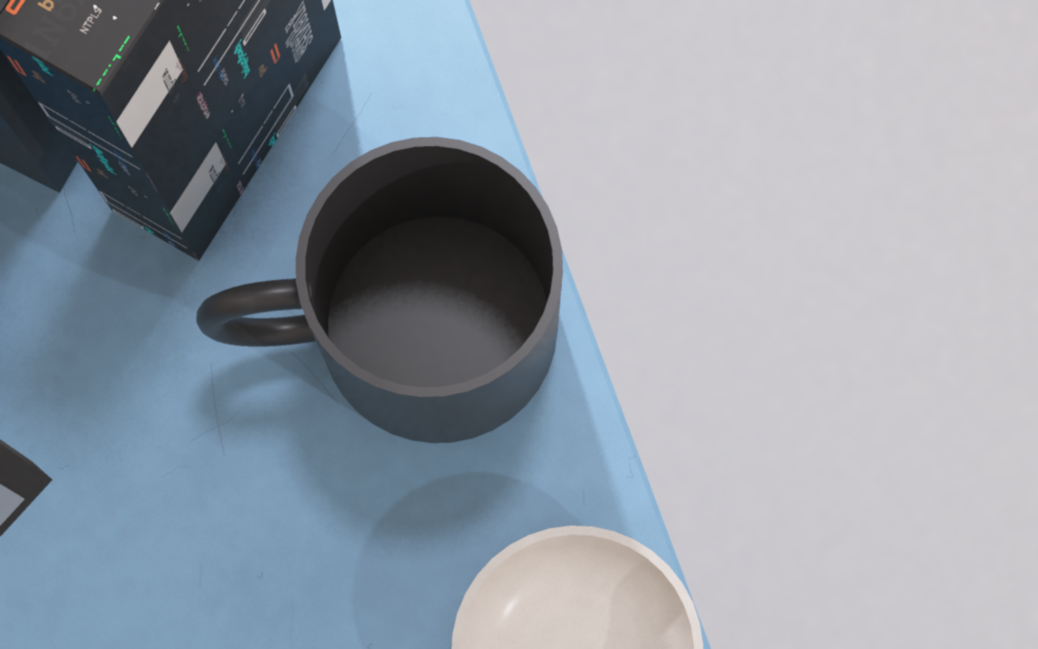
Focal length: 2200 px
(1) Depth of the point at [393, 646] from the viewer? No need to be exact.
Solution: 75 cm
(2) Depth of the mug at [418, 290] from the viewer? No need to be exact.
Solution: 77 cm
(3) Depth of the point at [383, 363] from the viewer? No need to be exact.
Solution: 77 cm
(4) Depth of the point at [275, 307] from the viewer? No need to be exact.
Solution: 70 cm
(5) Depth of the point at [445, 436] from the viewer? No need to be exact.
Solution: 75 cm
